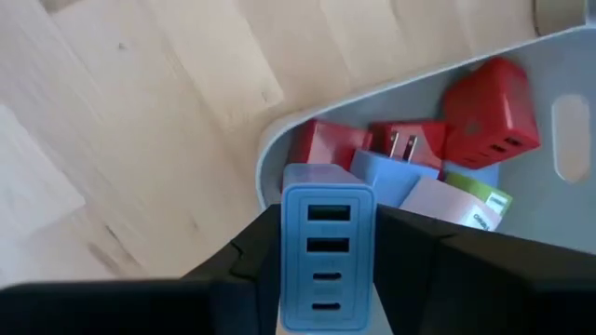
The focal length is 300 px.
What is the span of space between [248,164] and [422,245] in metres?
0.155

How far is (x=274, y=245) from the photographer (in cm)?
7.6

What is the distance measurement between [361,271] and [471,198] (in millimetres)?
85

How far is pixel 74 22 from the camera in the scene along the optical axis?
16.6 cm

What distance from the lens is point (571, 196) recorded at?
19.7cm

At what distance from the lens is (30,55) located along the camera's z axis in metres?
0.165

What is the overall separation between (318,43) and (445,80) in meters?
0.099

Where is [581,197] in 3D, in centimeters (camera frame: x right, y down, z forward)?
(18.2, 2.1, 19.2)

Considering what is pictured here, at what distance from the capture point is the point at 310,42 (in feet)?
0.651

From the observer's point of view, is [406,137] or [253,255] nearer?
[253,255]

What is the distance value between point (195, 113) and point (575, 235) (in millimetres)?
256

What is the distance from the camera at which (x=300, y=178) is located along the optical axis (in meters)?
0.099

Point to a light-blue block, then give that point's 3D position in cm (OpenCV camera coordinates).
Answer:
(327, 247), at (0.9, 2.4, 8.7)

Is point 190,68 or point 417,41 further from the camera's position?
point 417,41

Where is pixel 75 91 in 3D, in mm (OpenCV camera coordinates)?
(-128, -43, 174)

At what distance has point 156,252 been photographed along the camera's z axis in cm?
20.6

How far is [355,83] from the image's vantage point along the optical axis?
0.694ft

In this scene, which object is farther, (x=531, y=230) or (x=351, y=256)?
(x=531, y=230)
